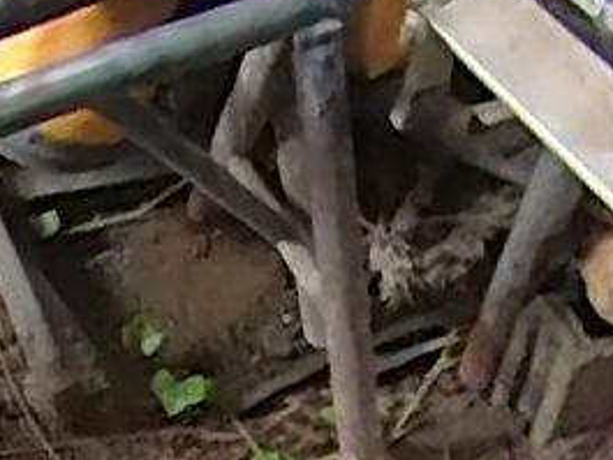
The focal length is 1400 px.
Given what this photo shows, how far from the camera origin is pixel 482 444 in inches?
58.73

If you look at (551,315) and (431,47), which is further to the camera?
(551,315)

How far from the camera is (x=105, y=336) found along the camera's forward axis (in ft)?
4.99

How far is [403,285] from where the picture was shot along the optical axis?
62.97 inches

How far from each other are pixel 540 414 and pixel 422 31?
1.560 feet

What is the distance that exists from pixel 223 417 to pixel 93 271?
22.0 cm

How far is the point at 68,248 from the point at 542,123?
64.3cm

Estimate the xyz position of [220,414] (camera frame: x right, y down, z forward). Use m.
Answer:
(-0.091, 0.194, 1.485)

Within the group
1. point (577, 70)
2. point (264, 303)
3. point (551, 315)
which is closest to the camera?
point (577, 70)

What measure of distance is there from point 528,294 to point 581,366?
0.11 metres

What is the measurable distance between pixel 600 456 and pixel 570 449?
0.100 feet

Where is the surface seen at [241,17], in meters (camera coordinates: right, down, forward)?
(-0.051, -0.169, 1.103)

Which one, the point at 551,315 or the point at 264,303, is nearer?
the point at 551,315

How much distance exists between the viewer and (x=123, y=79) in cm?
108.1

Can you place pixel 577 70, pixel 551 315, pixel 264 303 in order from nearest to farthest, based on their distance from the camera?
pixel 577 70 < pixel 551 315 < pixel 264 303

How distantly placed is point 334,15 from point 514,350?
499mm

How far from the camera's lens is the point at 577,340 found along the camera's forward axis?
1.40 metres

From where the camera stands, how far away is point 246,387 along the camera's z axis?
150.0 centimetres

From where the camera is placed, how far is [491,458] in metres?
1.49

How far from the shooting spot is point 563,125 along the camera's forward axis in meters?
1.09

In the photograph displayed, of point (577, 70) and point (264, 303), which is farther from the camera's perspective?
point (264, 303)

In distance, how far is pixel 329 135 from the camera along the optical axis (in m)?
1.16

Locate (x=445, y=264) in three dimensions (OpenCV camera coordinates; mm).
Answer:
(156, 38, 1604)
